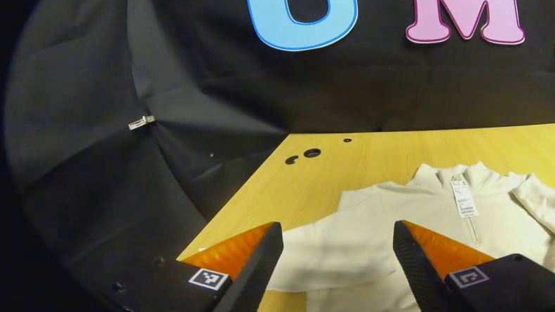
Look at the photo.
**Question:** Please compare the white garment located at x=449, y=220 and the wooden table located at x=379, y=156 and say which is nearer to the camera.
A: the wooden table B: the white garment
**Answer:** B: the white garment

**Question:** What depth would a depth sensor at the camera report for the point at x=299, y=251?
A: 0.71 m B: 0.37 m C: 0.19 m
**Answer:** B: 0.37 m

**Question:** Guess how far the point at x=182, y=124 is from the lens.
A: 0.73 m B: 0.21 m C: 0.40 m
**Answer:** A: 0.73 m

